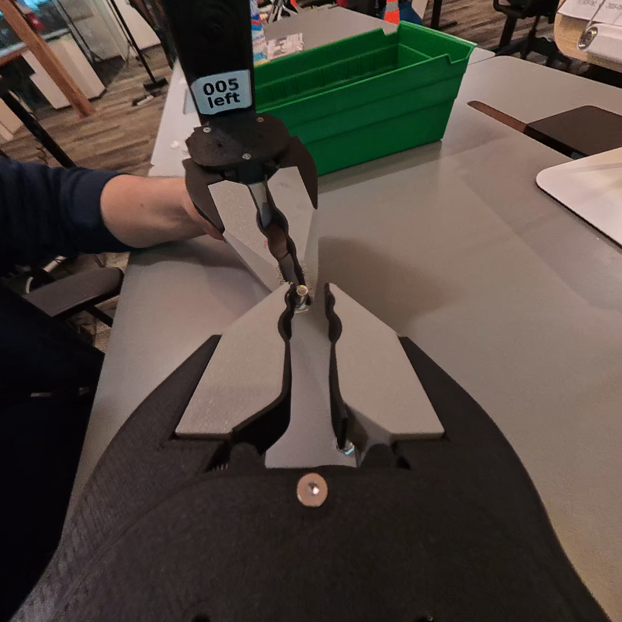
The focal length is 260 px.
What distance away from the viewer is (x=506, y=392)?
18.8 centimetres

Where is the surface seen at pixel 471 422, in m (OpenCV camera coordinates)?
(0.041, 0.028, 0.067)

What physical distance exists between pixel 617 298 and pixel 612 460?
0.13 m

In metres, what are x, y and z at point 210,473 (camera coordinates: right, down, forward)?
(-0.020, 0.033, 0.052)

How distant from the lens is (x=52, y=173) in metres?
0.32

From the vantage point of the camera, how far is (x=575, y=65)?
2.02m

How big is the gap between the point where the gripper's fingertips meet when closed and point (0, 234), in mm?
410

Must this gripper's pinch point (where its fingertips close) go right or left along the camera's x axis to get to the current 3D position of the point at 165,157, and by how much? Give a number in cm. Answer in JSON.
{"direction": "left", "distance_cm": 30.4}

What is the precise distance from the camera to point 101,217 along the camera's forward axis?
324mm

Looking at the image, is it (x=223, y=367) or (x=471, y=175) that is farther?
(x=471, y=175)

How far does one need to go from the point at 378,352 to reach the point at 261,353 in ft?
0.13

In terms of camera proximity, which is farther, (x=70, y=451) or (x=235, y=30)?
(x=70, y=451)

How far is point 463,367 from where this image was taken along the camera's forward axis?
0.668 ft

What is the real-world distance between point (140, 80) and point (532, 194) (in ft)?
20.49

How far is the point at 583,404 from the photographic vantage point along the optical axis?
0.578 feet

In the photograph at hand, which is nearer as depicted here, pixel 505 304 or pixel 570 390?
pixel 570 390

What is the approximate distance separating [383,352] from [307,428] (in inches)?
5.37

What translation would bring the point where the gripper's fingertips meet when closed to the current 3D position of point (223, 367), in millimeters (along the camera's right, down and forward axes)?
(-27, 32, -71)

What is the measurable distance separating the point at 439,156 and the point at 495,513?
0.44m

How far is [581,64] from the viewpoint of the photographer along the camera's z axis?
198.9cm

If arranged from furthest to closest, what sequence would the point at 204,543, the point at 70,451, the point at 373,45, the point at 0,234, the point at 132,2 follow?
1. the point at 132,2
2. the point at 373,45
3. the point at 0,234
4. the point at 70,451
5. the point at 204,543

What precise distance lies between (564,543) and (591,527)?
18mm

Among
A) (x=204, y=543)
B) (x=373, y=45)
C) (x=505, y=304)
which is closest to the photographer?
(x=204, y=543)

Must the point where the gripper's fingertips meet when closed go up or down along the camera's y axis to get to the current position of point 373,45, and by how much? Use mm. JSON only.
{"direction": "up", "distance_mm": 429}

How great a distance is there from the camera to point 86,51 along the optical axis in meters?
4.55

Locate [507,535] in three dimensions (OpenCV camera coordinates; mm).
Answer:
(33, 38, 44)

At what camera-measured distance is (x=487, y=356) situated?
205 millimetres
